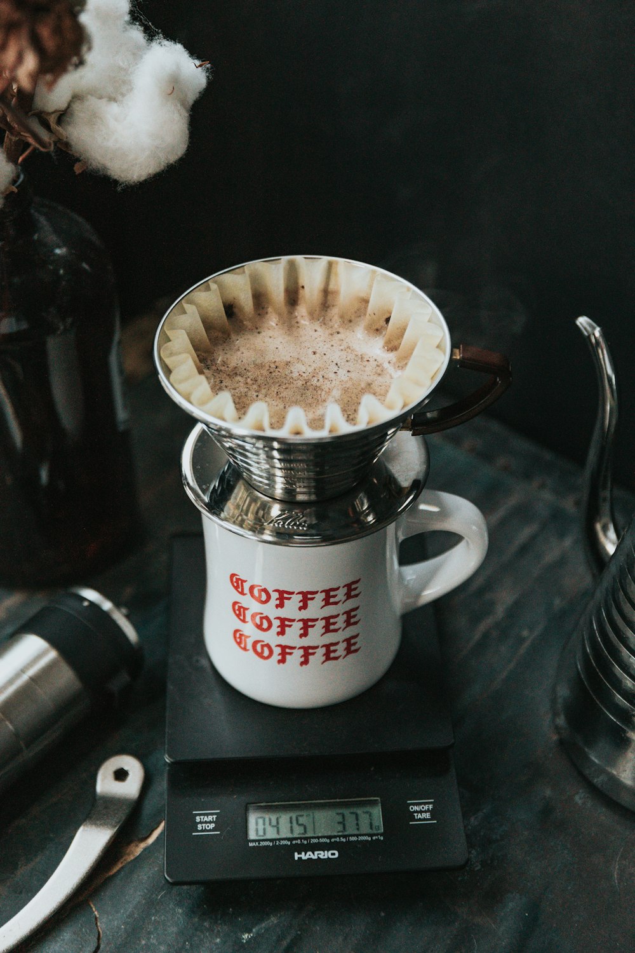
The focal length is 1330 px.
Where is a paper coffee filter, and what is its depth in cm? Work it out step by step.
Position in the image: (314, 297)
Opposite edges: (159, 337), (444, 337)
Span in pixels = 444 - 159 = 285 px
True span ~ 11.0 cm
Depth = focal length * true span / span in pixels = 1330 * 11.0 / 285 = 51.3 cm
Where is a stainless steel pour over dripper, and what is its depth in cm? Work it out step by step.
Position in the image: (337, 450)
Opposite edges: (223, 447), (508, 384)
Span in pixels = sqrt((508 - 223)**2 + (447 - 384)**2) = 292 px
True span ~ 10.7 cm
Depth = focal length * true span / span in pixels = 1330 * 10.7 / 292 = 48.7 cm
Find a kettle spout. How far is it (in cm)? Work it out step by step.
Position in the image: (601, 457)
Opposite edges: (599, 327), (599, 573)
Span in pixels = 573 - 327 = 246 px
True span ~ 10.7 cm
Depth = focal length * true span / span in pixels = 1330 * 10.7 / 246 = 57.8 cm
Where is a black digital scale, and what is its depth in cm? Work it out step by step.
Position in the image: (305, 764)
Opposite edges: (167, 724), (459, 810)
Span in pixels = sqrt((459 - 167)**2 + (810 - 724)**2) = 304 px
True span ~ 12.5 cm
Depth = focal length * true span / span in pixels = 1330 * 12.5 / 304 = 54.7 cm
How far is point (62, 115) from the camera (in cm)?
50.2
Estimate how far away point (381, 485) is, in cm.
52.2
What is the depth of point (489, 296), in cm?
72.2
